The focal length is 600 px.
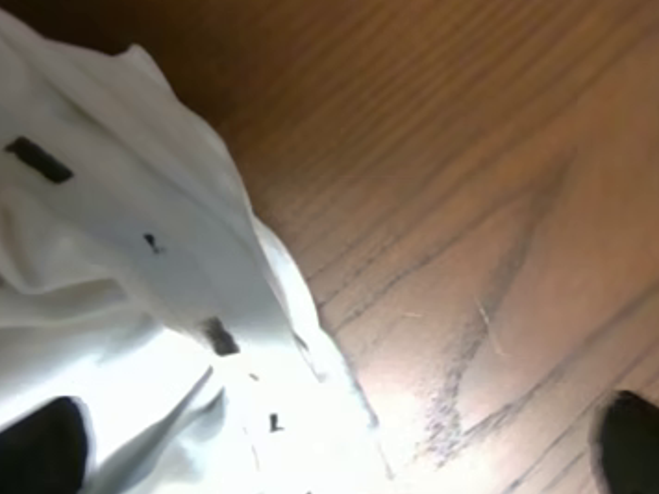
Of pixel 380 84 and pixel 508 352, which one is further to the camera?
pixel 508 352

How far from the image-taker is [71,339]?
157 millimetres

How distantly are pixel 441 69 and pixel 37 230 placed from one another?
0.429 feet

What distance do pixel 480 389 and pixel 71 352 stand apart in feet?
0.45

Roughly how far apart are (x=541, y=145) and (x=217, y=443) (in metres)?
0.14

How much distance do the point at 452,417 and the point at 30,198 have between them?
0.501ft

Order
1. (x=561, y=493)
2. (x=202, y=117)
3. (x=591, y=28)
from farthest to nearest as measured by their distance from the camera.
(x=561, y=493)
(x=591, y=28)
(x=202, y=117)

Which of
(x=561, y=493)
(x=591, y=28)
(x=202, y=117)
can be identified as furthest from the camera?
(x=561, y=493)

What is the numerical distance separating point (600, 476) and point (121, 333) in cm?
18.7

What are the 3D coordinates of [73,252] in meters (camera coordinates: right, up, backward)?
(-0.063, -0.001, -0.150)

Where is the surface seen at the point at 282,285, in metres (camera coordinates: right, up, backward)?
(-0.014, -0.012, -0.188)

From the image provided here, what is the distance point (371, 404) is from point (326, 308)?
0.04 metres

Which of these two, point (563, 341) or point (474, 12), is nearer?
point (474, 12)

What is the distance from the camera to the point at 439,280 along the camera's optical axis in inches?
8.12

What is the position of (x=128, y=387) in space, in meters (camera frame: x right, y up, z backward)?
(-0.054, -0.038, -0.165)

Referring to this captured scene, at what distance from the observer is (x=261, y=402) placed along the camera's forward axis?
7.17 inches

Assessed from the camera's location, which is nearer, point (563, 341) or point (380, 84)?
point (380, 84)

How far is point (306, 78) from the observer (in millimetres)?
187

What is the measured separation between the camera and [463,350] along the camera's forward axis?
212 millimetres

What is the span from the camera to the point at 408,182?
19.9cm

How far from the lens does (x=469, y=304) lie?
0.690 ft

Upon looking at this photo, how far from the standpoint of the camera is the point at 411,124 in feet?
0.65

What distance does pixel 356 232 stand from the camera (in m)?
0.20
